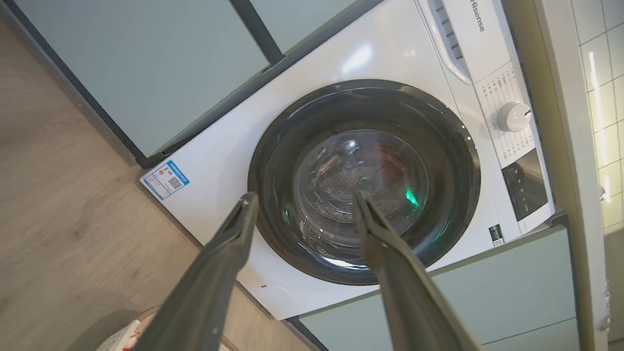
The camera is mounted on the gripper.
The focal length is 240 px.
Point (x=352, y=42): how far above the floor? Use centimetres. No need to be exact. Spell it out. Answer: sixty-two centimetres
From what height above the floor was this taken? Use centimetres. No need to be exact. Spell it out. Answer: fifty-seven centimetres
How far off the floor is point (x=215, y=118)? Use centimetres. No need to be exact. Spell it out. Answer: thirty-one centimetres
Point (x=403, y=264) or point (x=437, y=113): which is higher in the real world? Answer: point (x=437, y=113)
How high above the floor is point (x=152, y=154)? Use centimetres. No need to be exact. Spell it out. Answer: eleven centimetres
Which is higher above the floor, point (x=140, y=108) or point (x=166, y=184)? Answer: point (x=140, y=108)
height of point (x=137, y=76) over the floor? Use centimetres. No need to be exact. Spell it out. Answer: twenty-two centimetres
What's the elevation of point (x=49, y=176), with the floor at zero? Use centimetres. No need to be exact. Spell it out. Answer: zero centimetres
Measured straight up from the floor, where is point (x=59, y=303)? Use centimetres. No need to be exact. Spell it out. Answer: zero centimetres
